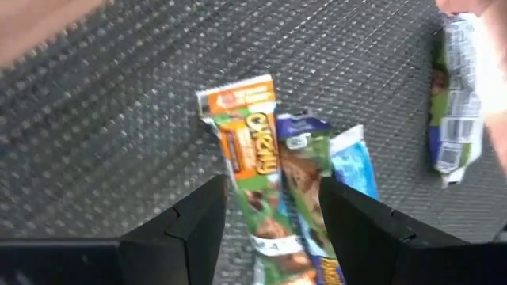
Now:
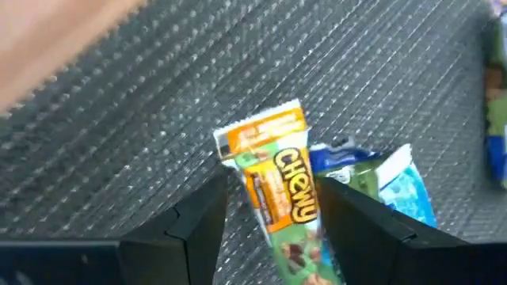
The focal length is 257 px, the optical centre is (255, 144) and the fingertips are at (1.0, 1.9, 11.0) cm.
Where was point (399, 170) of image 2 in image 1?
[350, 144]
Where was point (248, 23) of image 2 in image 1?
[233, 6]
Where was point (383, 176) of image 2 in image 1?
[334, 145]
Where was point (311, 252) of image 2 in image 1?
[269, 199]
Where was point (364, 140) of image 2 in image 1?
[325, 117]
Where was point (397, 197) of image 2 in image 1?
[345, 164]
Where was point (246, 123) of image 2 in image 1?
[225, 90]
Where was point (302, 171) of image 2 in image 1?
[267, 132]
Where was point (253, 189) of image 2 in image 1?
[226, 143]
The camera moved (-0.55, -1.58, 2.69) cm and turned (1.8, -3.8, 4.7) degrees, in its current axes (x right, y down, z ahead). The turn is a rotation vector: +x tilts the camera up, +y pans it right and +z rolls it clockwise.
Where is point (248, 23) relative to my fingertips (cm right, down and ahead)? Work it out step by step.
In image 1: (233, 6)
Lens distortion: small
With the camera's turn undone = (233, 6) rotated by (-1.8, 3.8, -4.7) degrees = (240, 18)
Shift in x = 240 − 248 = -8 px, too small to triangulate
Depth by eye ≈ 13.2 cm
Right of the camera = (x − centre x) × depth ÷ focal length = (248 − 255) × 13.2 ÷ 257 = -0.4 cm
Down from the camera = (y − centre y) × depth ÷ focal length = (23 − 144) × 13.2 ÷ 257 = -6.2 cm
From the fingertips = (right, down, depth) − fingertips = (-0.4, -6.2, 13.2) − (1.0, 1.9, 11.0) = (-1.4, -8.1, 2.2) cm
Between the fingers? no
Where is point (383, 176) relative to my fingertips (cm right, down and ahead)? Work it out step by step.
In image 1: (334, 145)
Lens distortion: small
With the camera's turn undone = (334, 145) rotated by (-1.8, 3.8, -4.7) degrees = (353, 146)
Shift in x = 353 − 383 = -30 px
Pixels from centre = 353 − 255 = 98 px
Depth = (focal length × move right − pixels from centre × move ahead) ÷ shift = (257 × (-0.55) − 98 × 2.69) ÷ (-30) = (-141.35 − 263.62) ÷ (-30) = -404.97 ÷ (-30) = 13.5 cm
Right of the camera = (x − centre x) × depth ÷ focal length = (383 − 255) × 13.5 ÷ 257 = 6.7 cm
Down from the camera = (y − centre y) × depth ÷ focal length = (176 − 144) × 13.5 ÷ 257 = 1.7 cm
From the fingertips = (right, down, depth) − fingertips = (6.7, 1.7, 13.5) − (1.0, 1.9, 11.0) = (5.7, -0.2, 2.5) cm
Between the fingers? no
